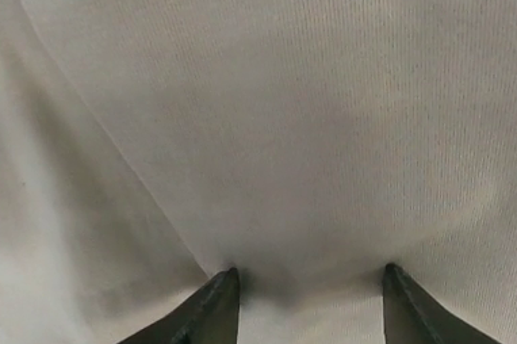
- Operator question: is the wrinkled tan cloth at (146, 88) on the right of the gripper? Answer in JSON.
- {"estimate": false}
